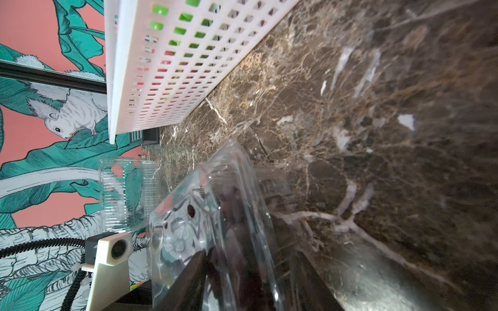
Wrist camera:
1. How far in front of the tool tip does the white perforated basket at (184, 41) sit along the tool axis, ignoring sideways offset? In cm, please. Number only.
7
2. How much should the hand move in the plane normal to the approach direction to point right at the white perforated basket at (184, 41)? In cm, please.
left: 4, up: 10
